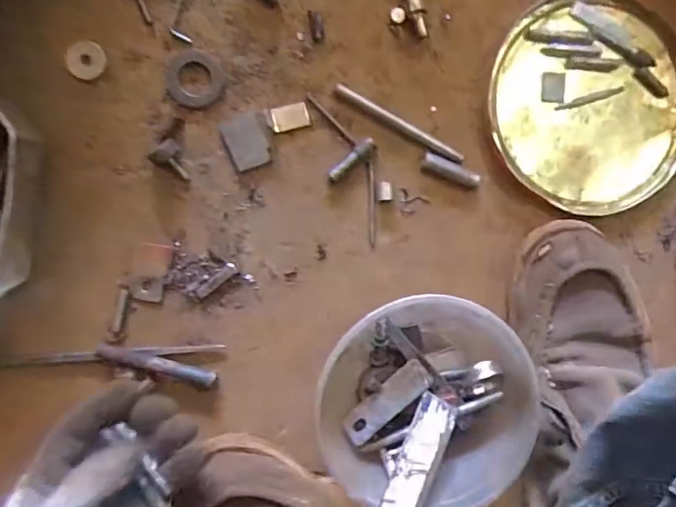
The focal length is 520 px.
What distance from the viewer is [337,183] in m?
0.441

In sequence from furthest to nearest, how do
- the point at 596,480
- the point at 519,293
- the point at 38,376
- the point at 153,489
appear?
the point at 38,376 → the point at 519,293 → the point at 153,489 → the point at 596,480

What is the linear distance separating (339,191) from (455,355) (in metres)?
0.172

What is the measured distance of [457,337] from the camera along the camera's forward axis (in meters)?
0.443

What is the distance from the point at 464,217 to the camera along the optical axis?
442 mm

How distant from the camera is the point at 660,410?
0.850 ft

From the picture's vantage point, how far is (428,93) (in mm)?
431

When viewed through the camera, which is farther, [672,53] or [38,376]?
[38,376]

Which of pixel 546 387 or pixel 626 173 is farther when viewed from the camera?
pixel 626 173

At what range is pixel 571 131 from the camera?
0.431 m

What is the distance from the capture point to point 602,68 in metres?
0.419

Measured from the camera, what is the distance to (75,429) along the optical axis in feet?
1.219

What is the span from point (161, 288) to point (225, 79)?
0.179m

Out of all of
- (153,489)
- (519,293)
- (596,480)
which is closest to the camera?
(596,480)

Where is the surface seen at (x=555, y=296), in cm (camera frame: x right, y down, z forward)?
(17.1, 3.4, 39.2)

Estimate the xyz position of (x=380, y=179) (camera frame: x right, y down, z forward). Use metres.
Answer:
(0.038, -0.064, 0.440)

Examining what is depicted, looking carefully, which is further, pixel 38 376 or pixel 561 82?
pixel 38 376

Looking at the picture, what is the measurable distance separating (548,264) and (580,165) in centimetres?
10.8

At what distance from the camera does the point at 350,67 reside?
1.416 feet

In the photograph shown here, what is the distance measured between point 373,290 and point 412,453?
0.134 metres

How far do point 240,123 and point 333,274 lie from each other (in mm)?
149

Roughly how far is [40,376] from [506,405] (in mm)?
448

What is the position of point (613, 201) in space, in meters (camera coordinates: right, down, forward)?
(0.248, -0.047, 0.439)
